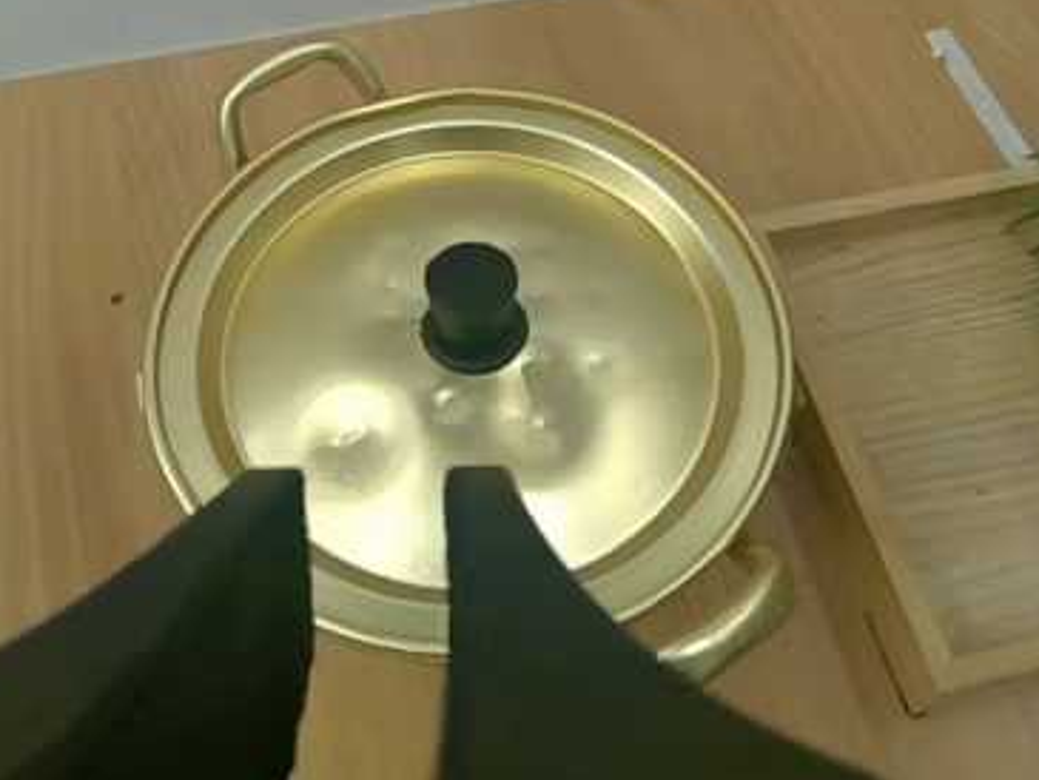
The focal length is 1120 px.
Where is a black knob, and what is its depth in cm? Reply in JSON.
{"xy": [476, 306], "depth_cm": 27.2}
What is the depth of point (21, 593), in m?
0.33
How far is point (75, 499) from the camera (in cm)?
34.8
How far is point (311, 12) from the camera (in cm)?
46.2
